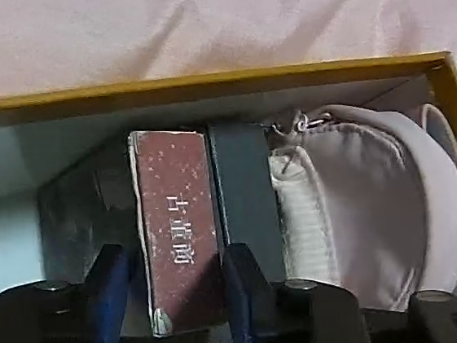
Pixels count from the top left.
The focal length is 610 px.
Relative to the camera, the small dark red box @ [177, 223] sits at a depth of 16 centimetres.
